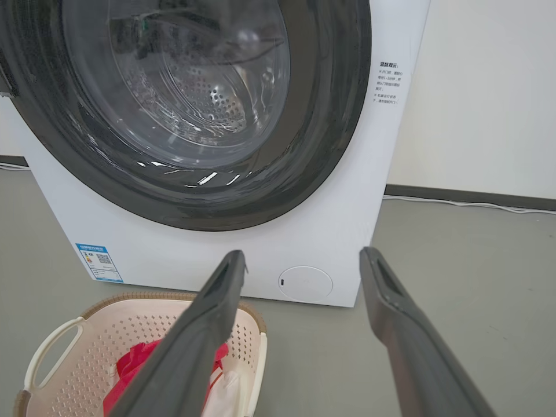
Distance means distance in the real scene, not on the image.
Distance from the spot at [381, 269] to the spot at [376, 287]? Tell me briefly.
Around 0.009 m, point to point.

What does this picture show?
A gripper's two dark fingers reach toward a white front-loading washing machine, with a laundry basket on the floor in front of it.

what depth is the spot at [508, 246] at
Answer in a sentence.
The camera is 0.743 m from the spot at [508, 246].

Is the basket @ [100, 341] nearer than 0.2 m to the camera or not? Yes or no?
no

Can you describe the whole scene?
A white front-loading washing machine with a dark round door stands on a grey floor against a pale wall. In front of it, at the lower left, is a light-coloured plastic basket with red and white cloth inside. Two dark gripper fingers extend into view from the bottom.

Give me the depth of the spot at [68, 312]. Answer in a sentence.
Its depth is about 0.623 m.

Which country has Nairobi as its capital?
Nairobi is the capital of Kenya.

